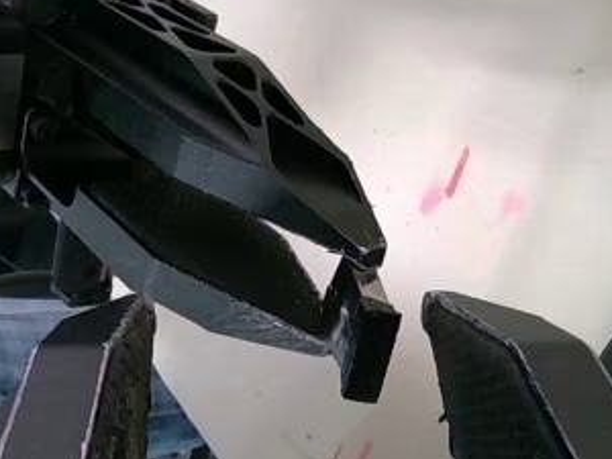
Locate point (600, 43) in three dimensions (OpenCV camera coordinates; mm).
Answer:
(69, -44, 199)

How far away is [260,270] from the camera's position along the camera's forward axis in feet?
0.39

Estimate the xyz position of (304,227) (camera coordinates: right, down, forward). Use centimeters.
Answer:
(0.0, 0.0, 10.8)

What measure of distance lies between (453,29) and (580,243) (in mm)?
82

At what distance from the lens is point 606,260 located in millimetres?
184

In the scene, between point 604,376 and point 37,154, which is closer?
point 604,376

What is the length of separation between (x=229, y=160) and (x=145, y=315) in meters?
0.03

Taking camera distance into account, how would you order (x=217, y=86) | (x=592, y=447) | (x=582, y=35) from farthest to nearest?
(x=582, y=35) > (x=217, y=86) > (x=592, y=447)

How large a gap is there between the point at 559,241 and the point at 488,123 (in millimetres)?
43

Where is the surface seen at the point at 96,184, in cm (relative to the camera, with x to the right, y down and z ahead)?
(-3.6, -0.8, 13.5)

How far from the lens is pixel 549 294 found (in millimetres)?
194

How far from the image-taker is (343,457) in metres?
0.24

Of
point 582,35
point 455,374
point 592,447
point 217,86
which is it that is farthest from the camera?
point 582,35

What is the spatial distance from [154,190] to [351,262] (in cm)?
4.3

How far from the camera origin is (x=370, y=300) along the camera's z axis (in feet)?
0.35

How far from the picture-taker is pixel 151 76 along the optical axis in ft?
0.40

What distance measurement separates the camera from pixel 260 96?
0.393 feet

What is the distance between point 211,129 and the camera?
4.50 inches

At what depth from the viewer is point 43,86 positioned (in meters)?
0.13

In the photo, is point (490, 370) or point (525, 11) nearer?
point (490, 370)

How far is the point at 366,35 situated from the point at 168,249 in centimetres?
17.1

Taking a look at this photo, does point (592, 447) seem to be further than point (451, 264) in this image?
No
